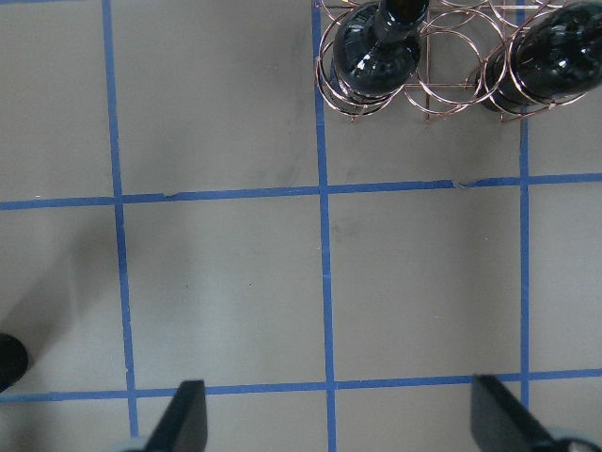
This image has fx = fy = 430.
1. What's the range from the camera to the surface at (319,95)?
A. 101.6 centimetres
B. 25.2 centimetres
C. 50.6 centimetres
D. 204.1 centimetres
C.
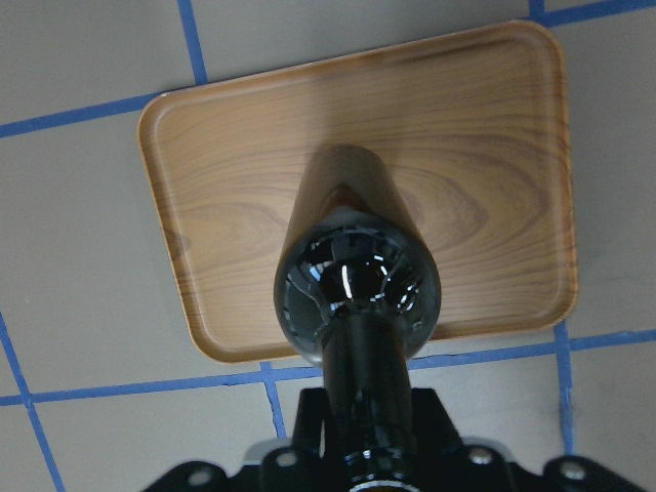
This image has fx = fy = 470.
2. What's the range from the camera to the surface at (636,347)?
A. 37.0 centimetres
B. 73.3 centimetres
A.
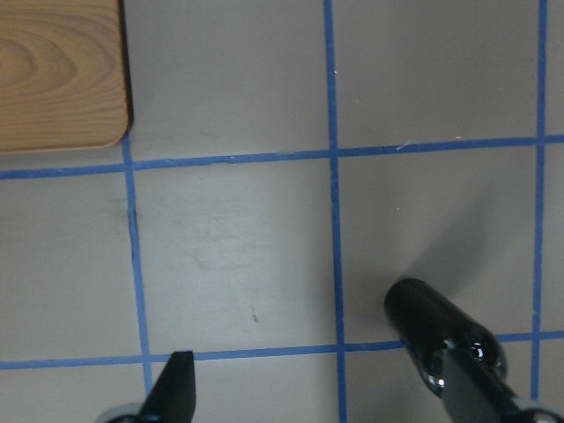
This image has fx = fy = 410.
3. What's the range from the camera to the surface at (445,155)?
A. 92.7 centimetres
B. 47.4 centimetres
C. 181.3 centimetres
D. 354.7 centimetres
B.
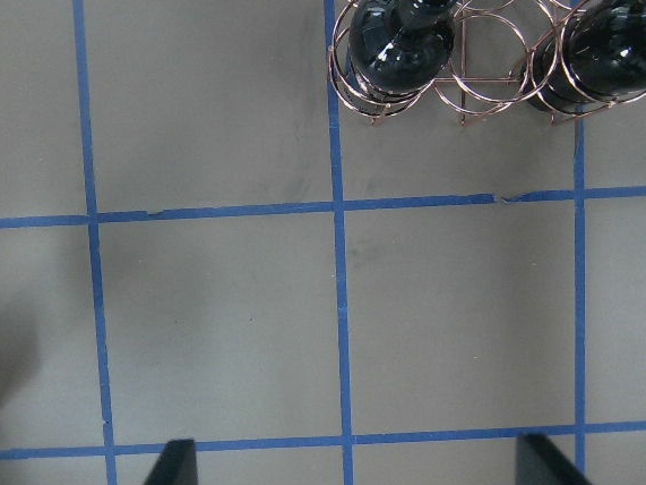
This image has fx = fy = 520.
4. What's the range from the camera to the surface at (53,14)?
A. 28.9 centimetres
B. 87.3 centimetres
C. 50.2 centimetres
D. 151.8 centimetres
C.
